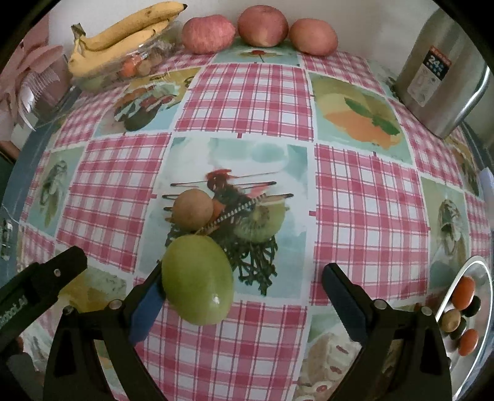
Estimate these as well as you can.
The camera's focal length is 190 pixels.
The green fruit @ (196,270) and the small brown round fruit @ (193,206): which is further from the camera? The small brown round fruit is deeper.
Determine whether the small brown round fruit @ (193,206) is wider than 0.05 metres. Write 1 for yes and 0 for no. 0
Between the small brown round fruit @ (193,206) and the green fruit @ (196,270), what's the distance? Roughly 1.6 inches.
